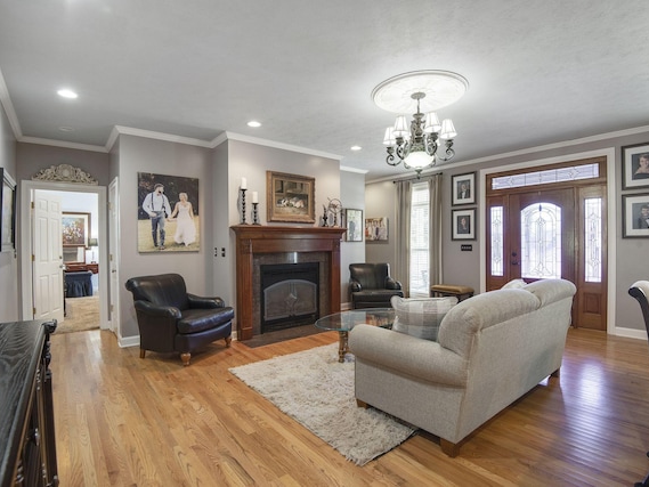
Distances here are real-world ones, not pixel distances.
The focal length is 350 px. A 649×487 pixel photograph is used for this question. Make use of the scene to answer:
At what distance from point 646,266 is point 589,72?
2.90 m

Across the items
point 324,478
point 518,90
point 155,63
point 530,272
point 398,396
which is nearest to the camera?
point 324,478

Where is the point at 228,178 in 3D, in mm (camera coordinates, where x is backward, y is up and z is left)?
(-4534, 848, 1248)

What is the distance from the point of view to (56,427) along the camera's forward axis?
241 cm

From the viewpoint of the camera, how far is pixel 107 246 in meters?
5.09

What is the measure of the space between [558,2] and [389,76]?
3.96 ft

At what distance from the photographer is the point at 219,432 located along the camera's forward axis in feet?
7.71

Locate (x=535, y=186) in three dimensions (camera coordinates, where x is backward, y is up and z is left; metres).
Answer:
(-5.22, 0.86, -3.19)

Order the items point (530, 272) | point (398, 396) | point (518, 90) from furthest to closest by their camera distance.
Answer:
1. point (530, 272)
2. point (518, 90)
3. point (398, 396)

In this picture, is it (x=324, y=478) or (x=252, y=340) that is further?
(x=252, y=340)

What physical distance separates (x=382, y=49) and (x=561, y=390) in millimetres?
3121

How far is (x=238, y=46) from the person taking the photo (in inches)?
97.9

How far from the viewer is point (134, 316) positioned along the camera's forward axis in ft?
14.3

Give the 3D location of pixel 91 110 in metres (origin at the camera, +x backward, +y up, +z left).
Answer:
(-3.64, 1.39, 2.42)

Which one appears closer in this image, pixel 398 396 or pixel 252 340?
pixel 398 396

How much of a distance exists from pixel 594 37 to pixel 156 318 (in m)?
4.43

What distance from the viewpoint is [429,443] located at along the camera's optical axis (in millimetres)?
2196

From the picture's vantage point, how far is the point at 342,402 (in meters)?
2.71

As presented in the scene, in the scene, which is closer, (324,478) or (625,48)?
(324,478)

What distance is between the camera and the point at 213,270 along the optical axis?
4.94m

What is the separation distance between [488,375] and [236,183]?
144 inches

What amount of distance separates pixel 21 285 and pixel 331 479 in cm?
496

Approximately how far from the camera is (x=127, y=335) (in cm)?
429
